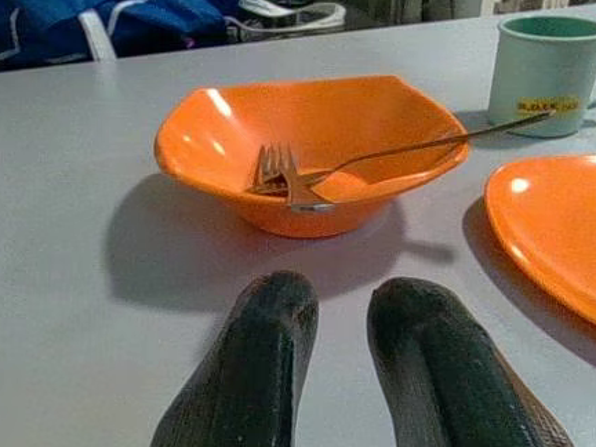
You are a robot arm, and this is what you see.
Query: How far does the camera sit from the bowl near (x=305, y=155)?
a. 16.0 inches
b. 140.5 inches
c. 68.1 inches
d. 33.0 inches
Result: a
Query: How far away from the viewer does point (x=381, y=177) sit?
a. 14.9 inches
b. 8.9 inches
Result: a
Query: Work out how much farther point (x=202, y=163) lies from the camera than point (x=476, y=400) does.
a. 11.4 inches
b. 2.8 inches
c. 5.6 inches
d. 1.4 inches
Result: a
Query: what depth is point (x=84, y=229) at
a. 31.1 inches
b. 14.2 inches
c. 67.8 inches
d. 147.9 inches
Result: b
Query: Checking: how far is point (x=272, y=407) from my camera right now?
a. 1.3 inches
b. 0.7 inches
c. 2.5 inches
Result: c
